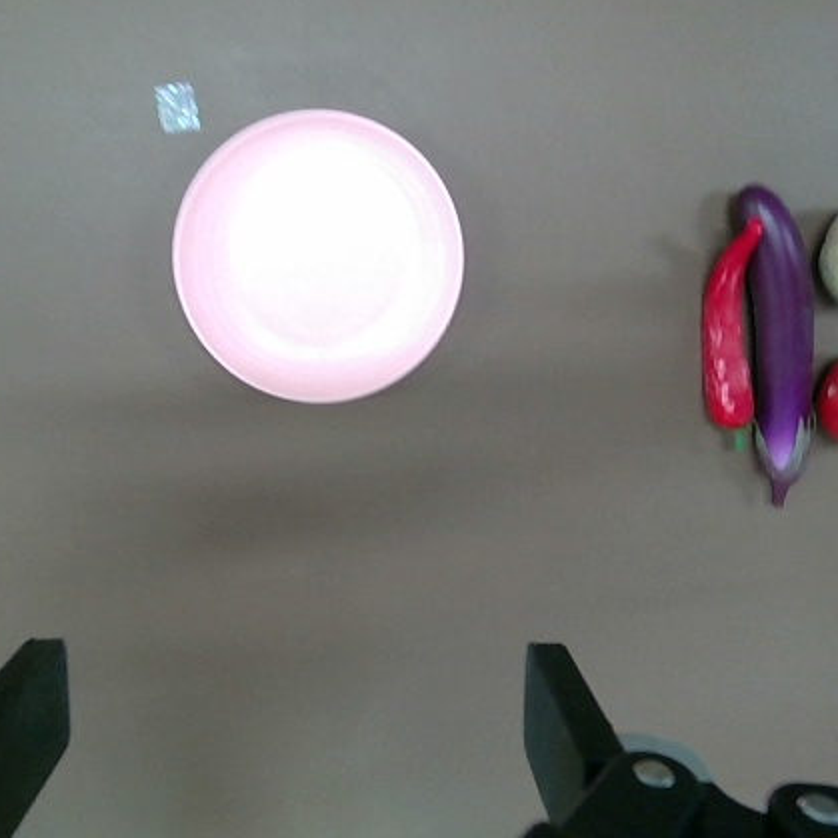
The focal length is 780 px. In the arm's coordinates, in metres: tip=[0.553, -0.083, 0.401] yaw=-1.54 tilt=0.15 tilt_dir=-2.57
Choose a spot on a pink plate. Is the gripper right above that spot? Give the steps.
Pink plate: at (317, 237)
Where the gripper would land: (290, 336)
Offset right in the image ≈ 0.021 m
Offset up in the image ≈ 0.069 m
Image right, in the arm's axes = (cos(yaw), sin(yaw)) = (cos(-1.54), sin(-1.54)) = (0.031, -1.000)
Image up, in the arm's axes = (-sin(yaw), cos(yaw)) = (1.000, 0.031)
Move = offset right × image right + offset up × image up = 0.021 × (0.031, -1.000) + 0.069 × (1.000, 0.031) = (0.070, -0.019) m
New position = tip + move = (0.553, -0.083) + (0.070, -0.019) = (0.623, -0.102) m
Distance to move = √(0.070² + (-0.019)²) = 0.073 m
Lined up (within 0.02 m)? 0.073 ≥ 0.02, so no
